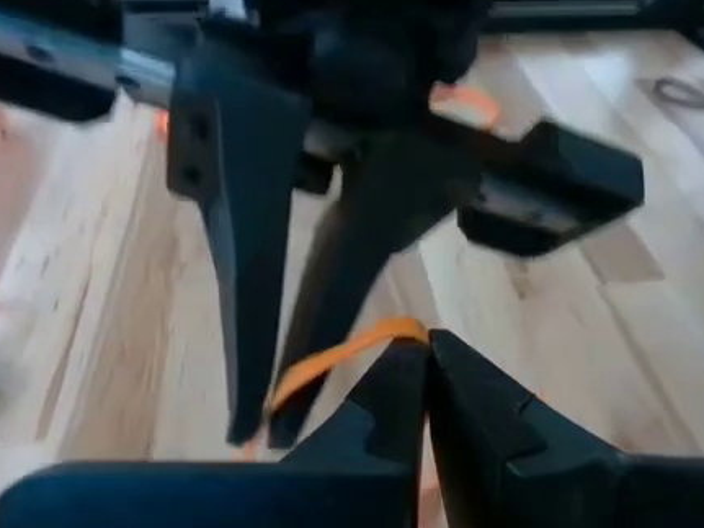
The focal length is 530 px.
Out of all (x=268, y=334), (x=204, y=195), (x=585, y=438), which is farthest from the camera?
(x=204, y=195)

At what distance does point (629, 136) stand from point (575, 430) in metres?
0.38

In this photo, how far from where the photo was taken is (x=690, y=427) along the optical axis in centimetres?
22.3

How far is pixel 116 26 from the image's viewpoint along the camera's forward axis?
129 millimetres

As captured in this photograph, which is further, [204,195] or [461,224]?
[461,224]

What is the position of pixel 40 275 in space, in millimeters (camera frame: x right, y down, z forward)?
(-163, 6, 284)

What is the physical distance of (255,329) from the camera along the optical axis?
11.6 cm

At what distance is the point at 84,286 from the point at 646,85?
439 mm

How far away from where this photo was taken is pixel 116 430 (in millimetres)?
225

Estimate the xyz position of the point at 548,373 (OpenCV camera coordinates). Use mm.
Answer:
(92, 51, 242)

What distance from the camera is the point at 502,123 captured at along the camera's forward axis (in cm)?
38.5

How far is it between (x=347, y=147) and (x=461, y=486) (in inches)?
3.58

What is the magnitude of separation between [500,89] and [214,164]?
0.35 meters

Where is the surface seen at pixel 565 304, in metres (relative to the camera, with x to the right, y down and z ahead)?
(0.111, 0.021, 0.270)

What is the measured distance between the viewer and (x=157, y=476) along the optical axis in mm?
35

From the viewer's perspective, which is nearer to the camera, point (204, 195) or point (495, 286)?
point (204, 195)

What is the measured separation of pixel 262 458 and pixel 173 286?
0.349ft

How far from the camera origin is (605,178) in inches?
5.36

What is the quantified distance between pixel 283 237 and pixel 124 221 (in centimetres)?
22.5

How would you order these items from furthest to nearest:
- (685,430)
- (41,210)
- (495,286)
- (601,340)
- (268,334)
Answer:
1. (41,210)
2. (495,286)
3. (601,340)
4. (685,430)
5. (268,334)

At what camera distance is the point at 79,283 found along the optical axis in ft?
0.92

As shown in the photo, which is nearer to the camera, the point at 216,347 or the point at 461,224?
the point at 461,224

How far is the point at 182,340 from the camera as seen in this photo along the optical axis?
25.6 cm
